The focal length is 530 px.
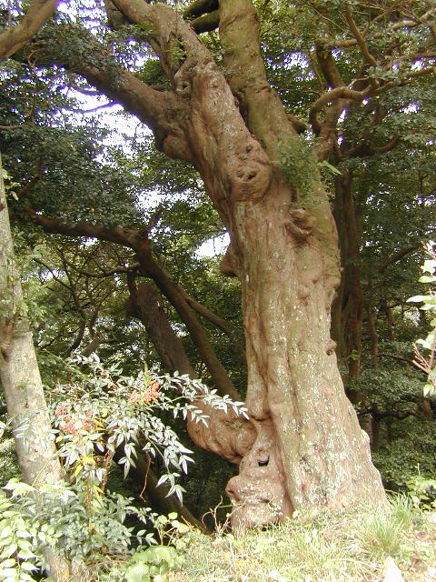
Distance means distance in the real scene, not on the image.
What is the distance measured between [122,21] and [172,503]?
7.44m

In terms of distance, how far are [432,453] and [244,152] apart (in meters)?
4.83

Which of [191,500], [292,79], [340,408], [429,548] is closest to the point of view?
[429,548]

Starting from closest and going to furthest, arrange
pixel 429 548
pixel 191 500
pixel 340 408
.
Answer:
pixel 429 548, pixel 340 408, pixel 191 500

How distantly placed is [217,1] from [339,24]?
6.53 feet

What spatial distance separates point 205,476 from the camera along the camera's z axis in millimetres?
9969

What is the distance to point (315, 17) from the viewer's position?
667 centimetres

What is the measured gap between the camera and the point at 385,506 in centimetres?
377

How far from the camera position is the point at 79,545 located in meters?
2.79

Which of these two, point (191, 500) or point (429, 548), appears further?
point (191, 500)

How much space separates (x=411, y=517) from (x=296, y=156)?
3.62 metres

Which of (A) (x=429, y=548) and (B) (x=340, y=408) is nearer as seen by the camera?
(A) (x=429, y=548)

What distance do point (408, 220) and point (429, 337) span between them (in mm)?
5915

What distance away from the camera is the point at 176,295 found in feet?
27.5

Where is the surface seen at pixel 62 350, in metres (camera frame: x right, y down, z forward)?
(-2.85, 1.09, 9.68)

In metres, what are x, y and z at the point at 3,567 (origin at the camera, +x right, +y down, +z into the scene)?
(-0.95, 1.22, 2.34)

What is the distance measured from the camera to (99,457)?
3.19m

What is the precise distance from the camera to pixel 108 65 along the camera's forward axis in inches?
264

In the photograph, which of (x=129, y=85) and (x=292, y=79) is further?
(x=292, y=79)

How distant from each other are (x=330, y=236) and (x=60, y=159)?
3.25m

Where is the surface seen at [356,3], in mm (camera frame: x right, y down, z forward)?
(1473, -3058, 5625)

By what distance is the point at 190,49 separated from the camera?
262 inches

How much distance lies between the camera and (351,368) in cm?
864
